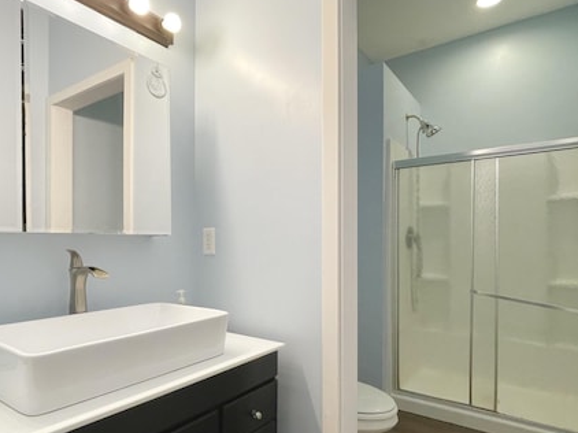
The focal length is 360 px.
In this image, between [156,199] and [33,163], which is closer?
[33,163]

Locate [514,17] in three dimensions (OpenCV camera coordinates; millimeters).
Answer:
(1642, -1439, 2836)

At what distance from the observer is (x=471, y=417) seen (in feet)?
7.48

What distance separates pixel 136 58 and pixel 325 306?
3.91 ft

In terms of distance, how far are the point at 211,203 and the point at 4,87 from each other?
2.61 feet

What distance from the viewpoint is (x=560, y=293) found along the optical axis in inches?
95.8

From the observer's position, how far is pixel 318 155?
1331mm

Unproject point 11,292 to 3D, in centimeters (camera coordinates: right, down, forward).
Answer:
(-85, 24, 108)

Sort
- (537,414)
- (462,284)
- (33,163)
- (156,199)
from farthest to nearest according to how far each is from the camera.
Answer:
(462,284), (537,414), (156,199), (33,163)

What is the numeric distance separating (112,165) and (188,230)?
42 centimetres

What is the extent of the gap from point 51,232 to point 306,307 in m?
0.90

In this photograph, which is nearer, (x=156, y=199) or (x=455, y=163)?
(x=156, y=199)

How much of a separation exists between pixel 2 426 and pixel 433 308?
2765 mm

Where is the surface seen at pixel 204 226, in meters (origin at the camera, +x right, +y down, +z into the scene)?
(-0.38, 0.05, 1.64)

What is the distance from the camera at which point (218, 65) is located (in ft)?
5.40

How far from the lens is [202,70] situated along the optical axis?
170 cm

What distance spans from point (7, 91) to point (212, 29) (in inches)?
34.8

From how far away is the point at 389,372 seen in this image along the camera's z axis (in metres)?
2.59

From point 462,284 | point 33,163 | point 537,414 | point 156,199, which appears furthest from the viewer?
point 462,284

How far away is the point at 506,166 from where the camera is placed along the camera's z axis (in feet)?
8.53

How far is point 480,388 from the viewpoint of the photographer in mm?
2482

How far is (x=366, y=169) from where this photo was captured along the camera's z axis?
9.18ft

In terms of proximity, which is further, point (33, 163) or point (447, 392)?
point (447, 392)
